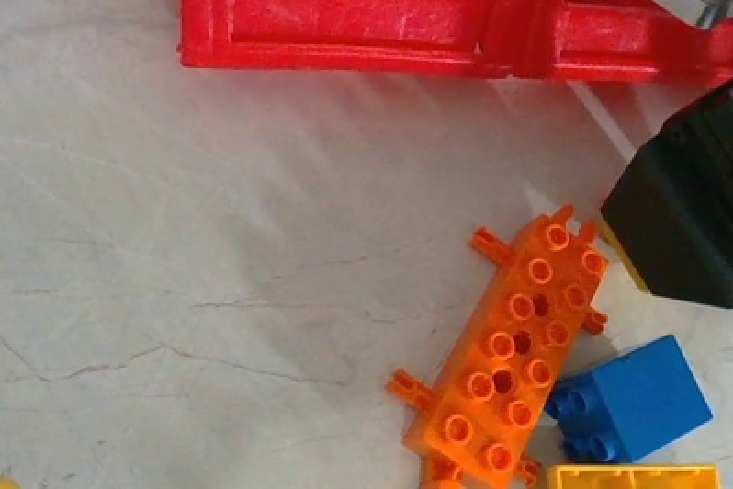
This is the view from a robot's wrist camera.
- Which vertical rule-of-thirds line is the blue brick located at 638,399 nearer to: right or left?
- right
- If this photo were flipped top to bottom, which half would the blue brick located at 638,399 appear in, right or left?
- right
